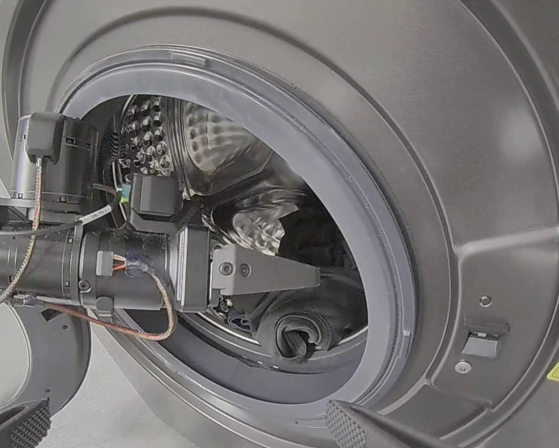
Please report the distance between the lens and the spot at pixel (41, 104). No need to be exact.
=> Looks like 7in.
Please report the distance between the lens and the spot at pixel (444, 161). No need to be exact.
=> Looks like 4in.
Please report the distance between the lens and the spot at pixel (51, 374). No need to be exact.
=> Looks like 11in.
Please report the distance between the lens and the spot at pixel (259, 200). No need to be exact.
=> Looks like 21in.
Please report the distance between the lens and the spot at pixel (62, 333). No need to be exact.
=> Looks like 11in.
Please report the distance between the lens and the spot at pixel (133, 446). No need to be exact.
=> Looks like 19in.
